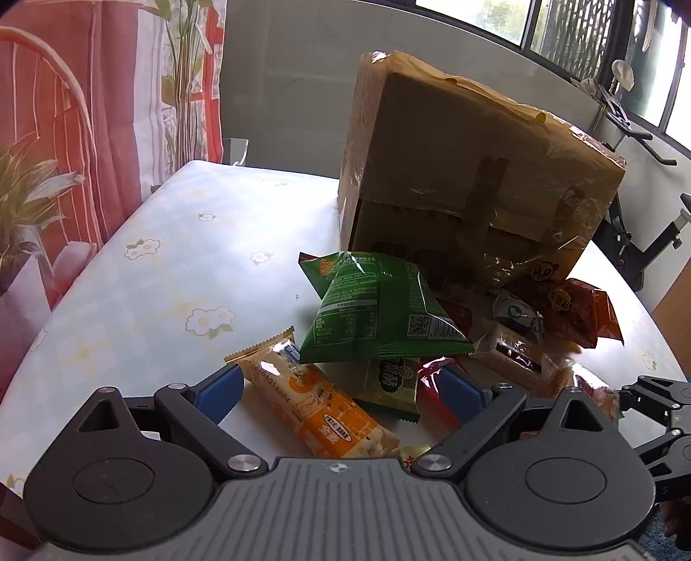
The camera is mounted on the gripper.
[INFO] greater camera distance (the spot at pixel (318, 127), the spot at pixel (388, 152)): the spot at pixel (318, 127)
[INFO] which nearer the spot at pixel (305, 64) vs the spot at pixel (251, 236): the spot at pixel (251, 236)
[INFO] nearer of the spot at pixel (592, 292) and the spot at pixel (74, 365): the spot at pixel (74, 365)
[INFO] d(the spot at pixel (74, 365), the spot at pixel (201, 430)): 9 inches
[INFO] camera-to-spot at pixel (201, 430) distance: 3 inches
